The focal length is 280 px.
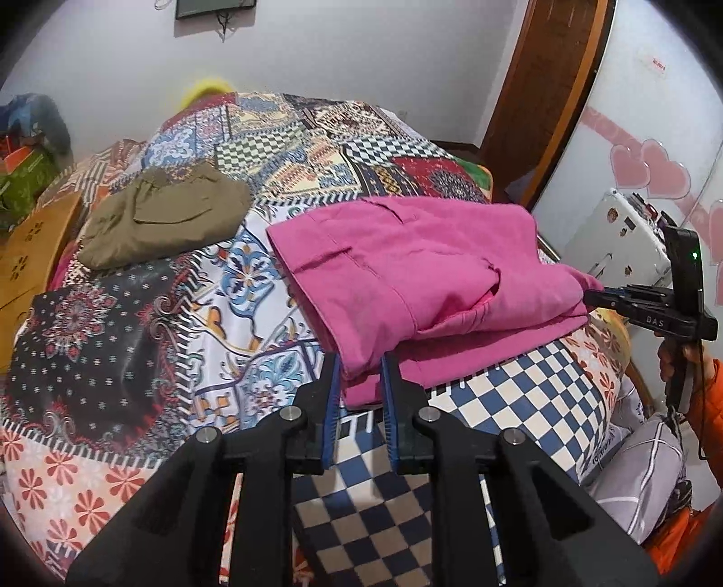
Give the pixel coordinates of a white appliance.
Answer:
[609,235]

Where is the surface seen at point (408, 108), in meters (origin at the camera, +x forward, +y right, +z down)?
(1.609, 0.313, -1.269)

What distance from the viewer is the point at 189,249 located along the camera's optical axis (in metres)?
0.278

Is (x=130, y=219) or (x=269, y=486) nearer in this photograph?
(x=269, y=486)

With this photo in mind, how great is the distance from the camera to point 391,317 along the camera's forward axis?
5.15 inches

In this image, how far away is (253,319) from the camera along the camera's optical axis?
0.683 ft

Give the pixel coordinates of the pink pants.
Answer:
(406,270)

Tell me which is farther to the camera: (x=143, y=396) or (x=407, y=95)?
(x=407, y=95)

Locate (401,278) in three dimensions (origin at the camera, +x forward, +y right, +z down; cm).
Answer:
(14.5, 2.0, -0.7)

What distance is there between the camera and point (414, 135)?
0.564m

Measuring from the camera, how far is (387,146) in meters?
0.476

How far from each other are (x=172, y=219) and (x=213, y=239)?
0.259 ft

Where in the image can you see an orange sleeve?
(696, 398)

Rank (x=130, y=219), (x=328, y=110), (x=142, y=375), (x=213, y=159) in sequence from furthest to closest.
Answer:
(x=328, y=110), (x=213, y=159), (x=130, y=219), (x=142, y=375)

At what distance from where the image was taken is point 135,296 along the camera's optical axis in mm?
199

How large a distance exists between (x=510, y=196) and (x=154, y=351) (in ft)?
6.588

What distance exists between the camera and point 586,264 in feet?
2.521

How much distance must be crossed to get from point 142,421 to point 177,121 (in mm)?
718

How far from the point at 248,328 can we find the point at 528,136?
2210 millimetres

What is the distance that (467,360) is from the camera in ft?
0.485

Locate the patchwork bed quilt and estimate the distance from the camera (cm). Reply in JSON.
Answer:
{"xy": [158, 325], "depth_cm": 19.9}
